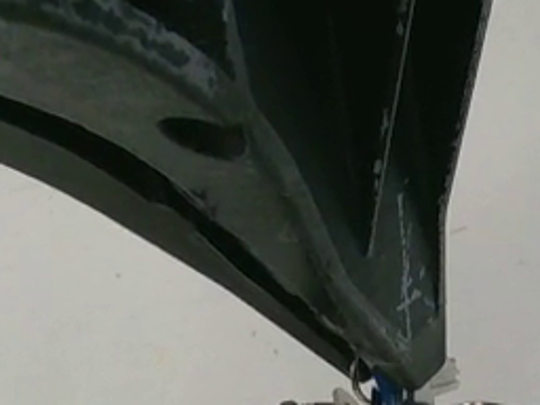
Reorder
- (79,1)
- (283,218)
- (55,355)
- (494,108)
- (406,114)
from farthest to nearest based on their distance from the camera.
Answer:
1. (55,355)
2. (494,108)
3. (406,114)
4. (283,218)
5. (79,1)

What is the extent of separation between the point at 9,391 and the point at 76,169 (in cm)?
40.0

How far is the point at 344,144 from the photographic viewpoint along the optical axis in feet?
0.381

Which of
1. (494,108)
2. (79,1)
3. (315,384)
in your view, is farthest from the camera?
(494,108)

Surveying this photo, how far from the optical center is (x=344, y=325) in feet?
0.399

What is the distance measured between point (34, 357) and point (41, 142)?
1.312 feet

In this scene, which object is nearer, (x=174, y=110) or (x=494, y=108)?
(x=174, y=110)

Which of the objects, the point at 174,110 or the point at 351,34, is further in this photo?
the point at 351,34

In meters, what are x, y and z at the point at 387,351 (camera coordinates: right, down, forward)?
(0.018, 0.023, 0.128)

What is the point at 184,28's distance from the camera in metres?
0.077

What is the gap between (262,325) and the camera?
398 mm

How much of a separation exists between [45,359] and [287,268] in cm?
38.3

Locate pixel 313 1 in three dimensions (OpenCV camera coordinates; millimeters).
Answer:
(6, -25, 108)

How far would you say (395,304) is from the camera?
5.02 inches

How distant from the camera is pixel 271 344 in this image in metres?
0.391

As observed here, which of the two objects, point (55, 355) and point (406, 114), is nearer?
point (406, 114)

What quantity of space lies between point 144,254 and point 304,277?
1.179 feet

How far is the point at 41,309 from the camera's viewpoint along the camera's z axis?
485 mm

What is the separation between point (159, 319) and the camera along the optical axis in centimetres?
43.5

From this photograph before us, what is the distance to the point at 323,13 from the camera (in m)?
0.111

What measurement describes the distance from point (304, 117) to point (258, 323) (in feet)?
0.994

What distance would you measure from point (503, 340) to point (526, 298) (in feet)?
0.067

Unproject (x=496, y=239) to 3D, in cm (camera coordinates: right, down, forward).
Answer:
(10.0, 1.6, 35.7)
